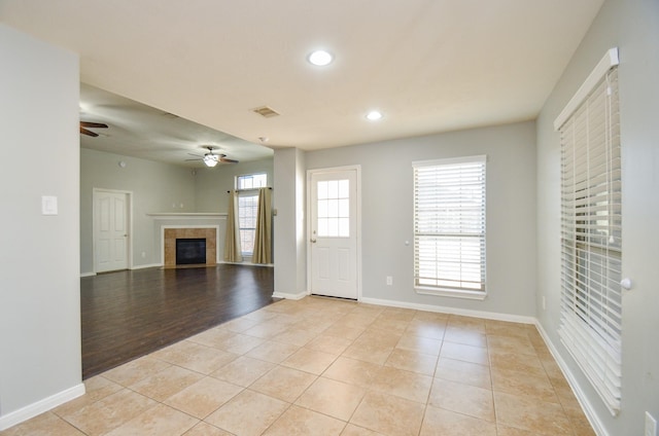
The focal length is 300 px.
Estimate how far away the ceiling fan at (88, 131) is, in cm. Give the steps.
Edges: (79, 124), (108, 127)
Actual size ~ 40.0 cm
Apparent size = sqrt((108 - 79)**2 + (127 - 124)**2) = 29 px
Distance from the camera = focal length * actual size / apparent size = 300 * 40.0 / 29 = 413.8 cm
